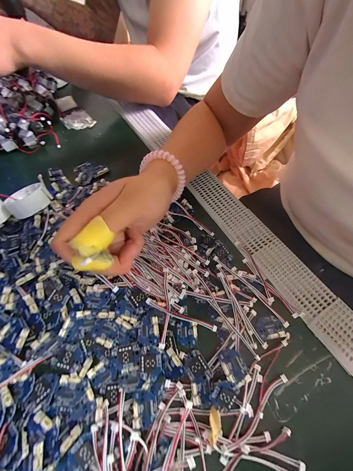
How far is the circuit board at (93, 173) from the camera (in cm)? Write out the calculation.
Endpoints: (78, 185), (107, 167)
Physical span: about 5.5 cm
Apparent span = sqrt((107 - 78)^2 + (185 - 167)^2) = 34 px
Focal length: about 200 px
Distance = focal length * physical span / apparent span = 200 * 5.5 / 34 = 32.4 cm
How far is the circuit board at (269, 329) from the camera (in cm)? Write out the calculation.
Endpoints: (255, 328), (285, 328)
Physical span: about 3.2 cm
Apparent span = 285 - 255 = 30 px
Distance = focal length * physical span / apparent span = 200 * 3.2 / 30 = 21.3 cm
